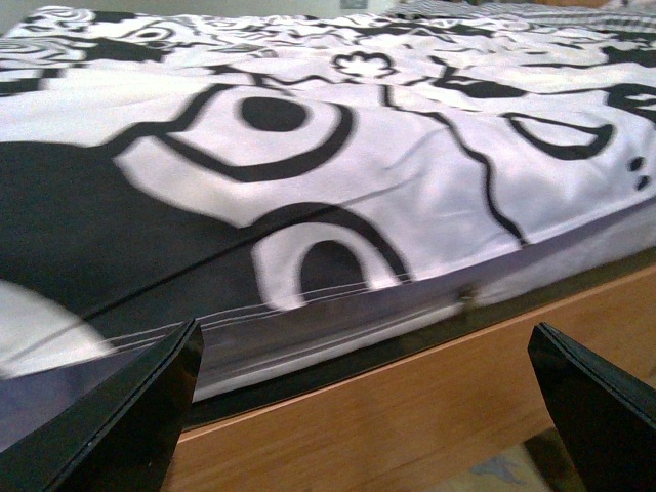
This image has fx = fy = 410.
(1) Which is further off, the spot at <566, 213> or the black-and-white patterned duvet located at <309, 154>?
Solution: the spot at <566, 213>
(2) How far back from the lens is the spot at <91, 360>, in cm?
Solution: 13.7 centimeters
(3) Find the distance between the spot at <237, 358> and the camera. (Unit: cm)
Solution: 17.6 centimeters
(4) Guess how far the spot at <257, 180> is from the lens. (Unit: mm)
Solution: 162 millimeters
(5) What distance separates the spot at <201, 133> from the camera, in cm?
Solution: 17.5 centimeters
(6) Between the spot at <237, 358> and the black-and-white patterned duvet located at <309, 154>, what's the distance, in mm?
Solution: 93 millimeters
